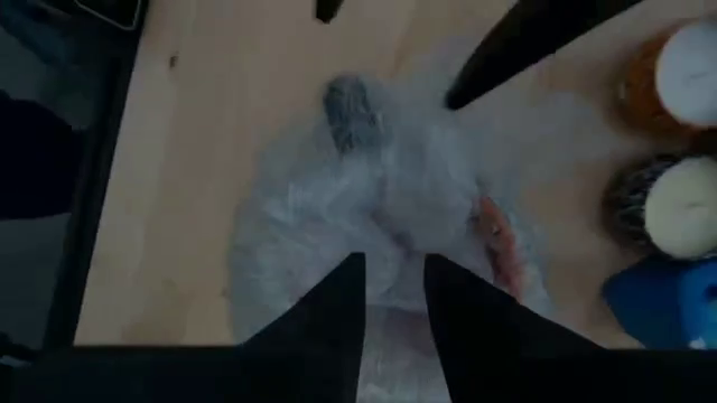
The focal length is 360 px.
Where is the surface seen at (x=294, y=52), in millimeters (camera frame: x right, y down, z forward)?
(-42, -96, 230)

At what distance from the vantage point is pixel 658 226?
0.656 ft

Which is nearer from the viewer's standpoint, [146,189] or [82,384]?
[82,384]

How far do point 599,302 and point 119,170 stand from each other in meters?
0.335

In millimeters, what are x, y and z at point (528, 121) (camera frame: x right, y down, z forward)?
(107, -52, 230)

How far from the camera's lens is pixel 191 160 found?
24.0 cm

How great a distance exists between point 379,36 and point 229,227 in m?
0.158

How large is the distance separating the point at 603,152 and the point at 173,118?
0.280 m

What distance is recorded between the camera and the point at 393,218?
0.227 m

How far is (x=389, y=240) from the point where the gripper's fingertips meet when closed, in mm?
121

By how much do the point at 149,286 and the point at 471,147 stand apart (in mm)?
237

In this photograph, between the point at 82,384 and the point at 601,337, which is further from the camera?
the point at 601,337

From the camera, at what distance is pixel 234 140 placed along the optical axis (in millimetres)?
238

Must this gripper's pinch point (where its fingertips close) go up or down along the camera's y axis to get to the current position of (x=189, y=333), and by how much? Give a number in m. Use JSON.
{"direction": "down", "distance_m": 0.073}

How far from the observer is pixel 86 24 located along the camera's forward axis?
208mm

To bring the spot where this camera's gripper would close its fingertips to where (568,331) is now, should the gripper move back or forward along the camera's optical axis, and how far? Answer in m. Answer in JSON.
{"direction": "back", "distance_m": 0.049}

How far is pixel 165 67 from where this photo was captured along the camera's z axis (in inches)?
9.22

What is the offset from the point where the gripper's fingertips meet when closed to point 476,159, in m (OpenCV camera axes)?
(0.064, -0.046, 0.124)

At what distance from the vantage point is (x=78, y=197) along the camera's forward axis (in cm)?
24.4

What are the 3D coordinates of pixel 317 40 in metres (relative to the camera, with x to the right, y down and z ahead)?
(-0.027, -0.103, 0.229)

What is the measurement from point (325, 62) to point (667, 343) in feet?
0.836

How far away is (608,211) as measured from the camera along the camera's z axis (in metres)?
0.235

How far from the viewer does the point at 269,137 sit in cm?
23.7

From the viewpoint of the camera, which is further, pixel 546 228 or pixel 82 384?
pixel 546 228
